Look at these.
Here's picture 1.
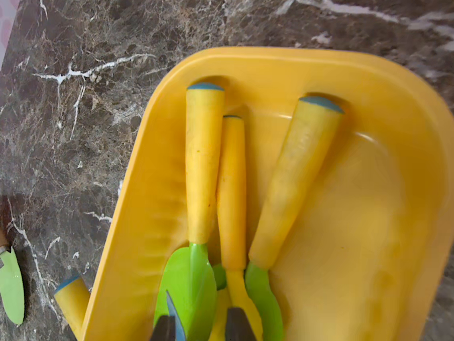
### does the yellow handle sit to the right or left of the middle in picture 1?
Right.

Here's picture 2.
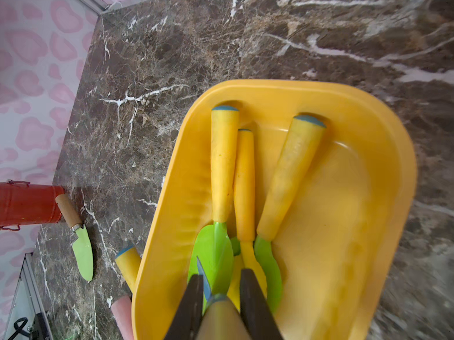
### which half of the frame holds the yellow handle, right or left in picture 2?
Right.

